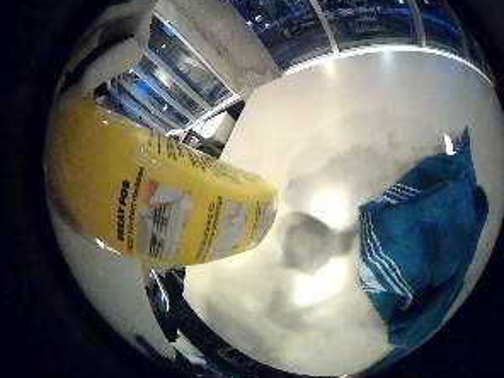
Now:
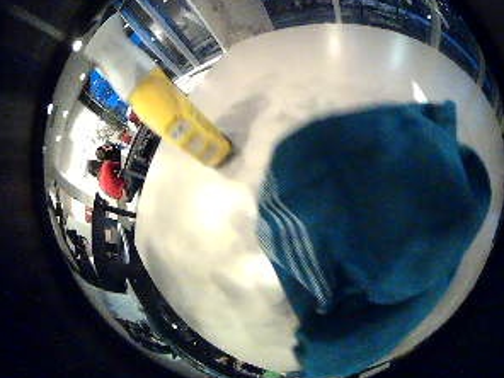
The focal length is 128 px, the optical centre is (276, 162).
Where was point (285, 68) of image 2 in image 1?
[326, 121]
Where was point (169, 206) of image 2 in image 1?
[239, 269]
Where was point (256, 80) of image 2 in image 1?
[301, 136]
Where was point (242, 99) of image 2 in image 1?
[295, 158]
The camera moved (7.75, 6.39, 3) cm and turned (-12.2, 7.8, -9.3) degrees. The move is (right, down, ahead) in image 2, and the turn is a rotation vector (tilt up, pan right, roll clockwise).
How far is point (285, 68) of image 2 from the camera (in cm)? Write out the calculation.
In image 1: (326, 121)
Lens distortion: too large to triangulate
Estimated depth ≈ 23.4 cm
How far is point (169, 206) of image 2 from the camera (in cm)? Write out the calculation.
In image 1: (239, 269)
Lens distortion: too large to triangulate
Estimated depth ≈ 19.5 cm
